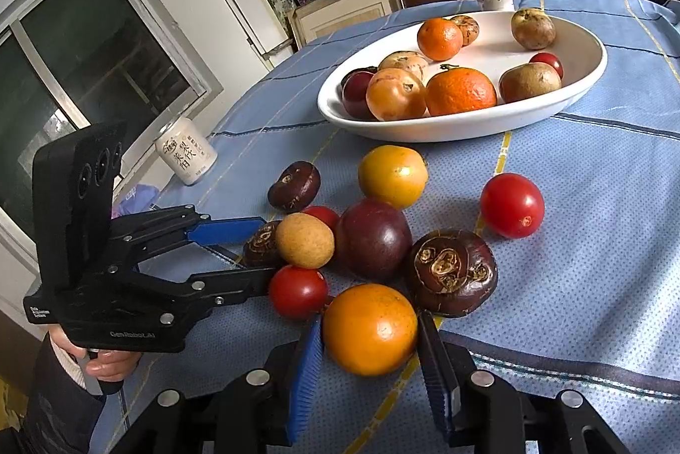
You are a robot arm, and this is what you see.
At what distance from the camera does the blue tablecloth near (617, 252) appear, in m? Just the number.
0.108
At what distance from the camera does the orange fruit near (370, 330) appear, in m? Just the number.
0.104
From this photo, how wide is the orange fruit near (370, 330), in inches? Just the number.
1.4
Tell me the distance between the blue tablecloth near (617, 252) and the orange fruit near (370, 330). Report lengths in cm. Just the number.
11.7
